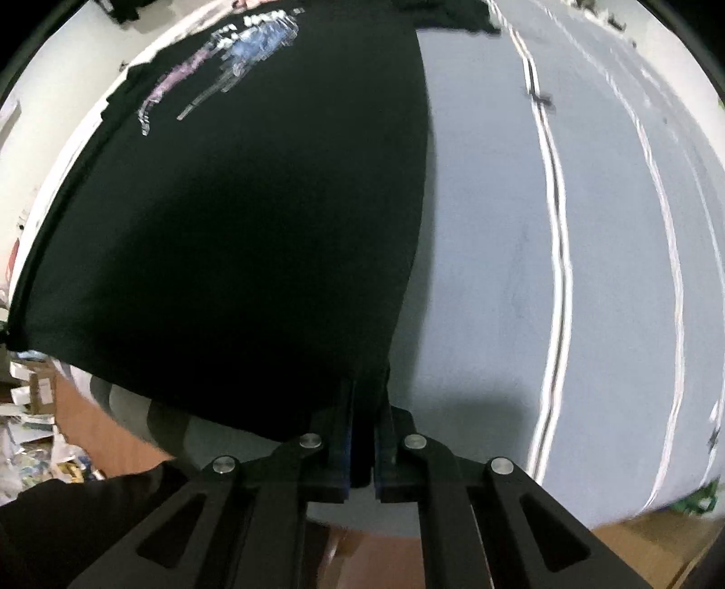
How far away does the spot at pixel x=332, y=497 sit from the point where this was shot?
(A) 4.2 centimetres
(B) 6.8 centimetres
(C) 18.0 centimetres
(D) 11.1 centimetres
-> B
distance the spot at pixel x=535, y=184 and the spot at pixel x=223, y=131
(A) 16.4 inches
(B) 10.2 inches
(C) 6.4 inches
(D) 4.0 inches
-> B
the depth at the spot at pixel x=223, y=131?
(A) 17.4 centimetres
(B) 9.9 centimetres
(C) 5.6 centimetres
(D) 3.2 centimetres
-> A
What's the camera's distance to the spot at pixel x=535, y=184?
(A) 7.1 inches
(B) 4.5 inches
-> A
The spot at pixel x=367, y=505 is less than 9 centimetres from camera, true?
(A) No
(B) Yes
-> A
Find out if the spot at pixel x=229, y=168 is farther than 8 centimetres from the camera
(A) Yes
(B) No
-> A
